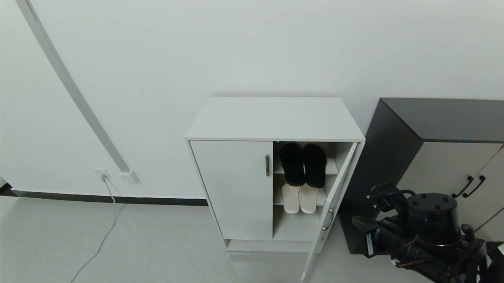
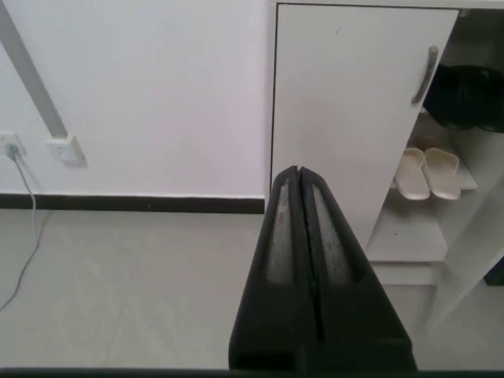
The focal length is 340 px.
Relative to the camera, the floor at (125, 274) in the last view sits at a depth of 46.5 inches.
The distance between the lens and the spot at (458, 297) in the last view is 39.8 inches.
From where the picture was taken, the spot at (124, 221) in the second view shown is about 52.0 inches away.
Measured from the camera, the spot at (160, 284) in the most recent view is 45.5 inches away.
